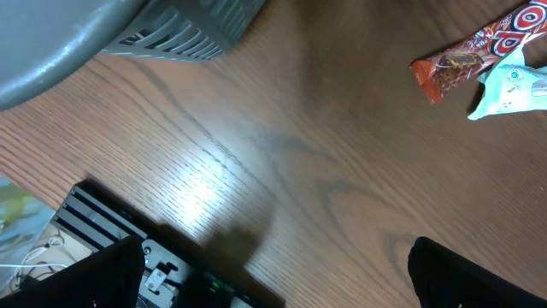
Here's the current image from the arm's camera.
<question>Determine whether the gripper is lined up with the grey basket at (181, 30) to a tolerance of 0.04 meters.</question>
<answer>no</answer>
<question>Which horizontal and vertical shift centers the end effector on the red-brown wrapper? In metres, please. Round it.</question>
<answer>right 0.19 / up 0.02</answer>
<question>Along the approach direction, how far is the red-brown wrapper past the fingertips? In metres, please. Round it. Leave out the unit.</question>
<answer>0.25</answer>
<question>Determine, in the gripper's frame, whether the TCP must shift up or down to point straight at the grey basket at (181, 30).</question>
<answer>up</answer>
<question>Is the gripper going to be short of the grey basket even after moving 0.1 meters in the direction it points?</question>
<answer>no</answer>
